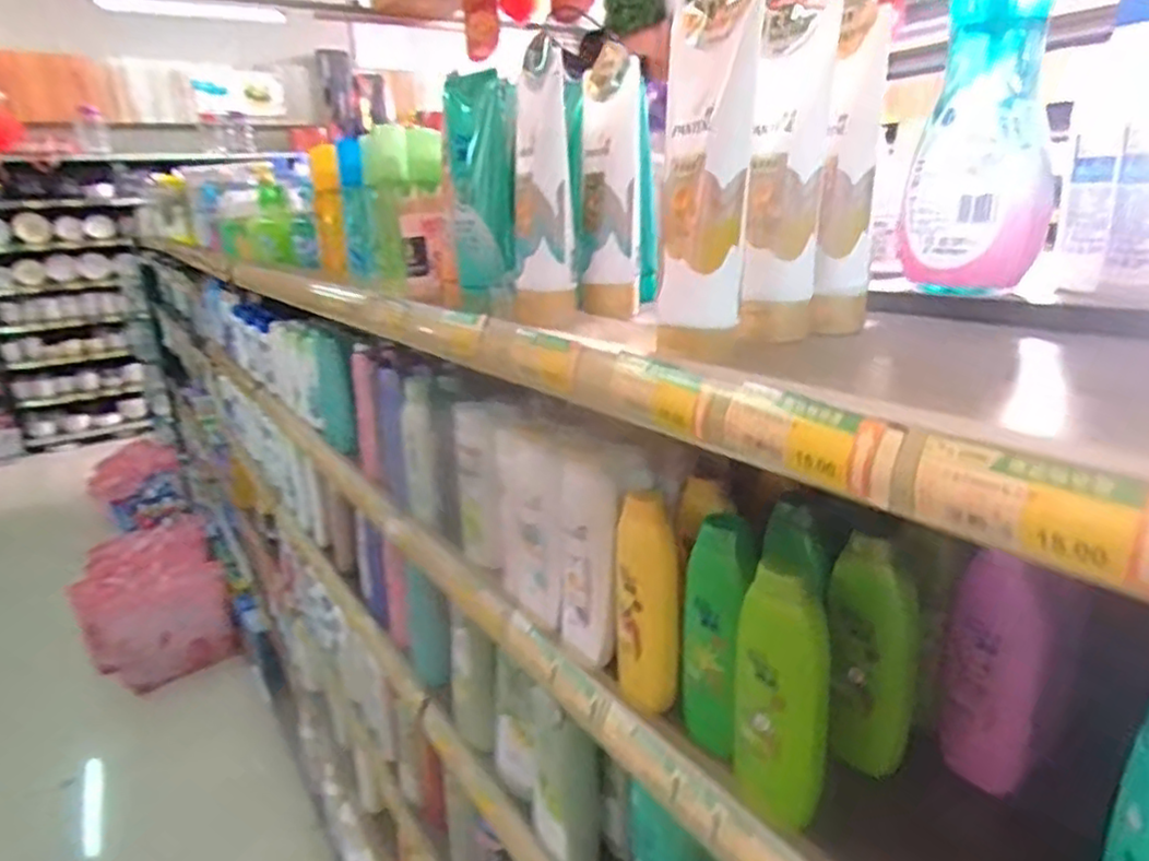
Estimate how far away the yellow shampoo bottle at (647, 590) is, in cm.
54.2
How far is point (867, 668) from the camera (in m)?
0.455
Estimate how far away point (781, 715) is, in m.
0.414
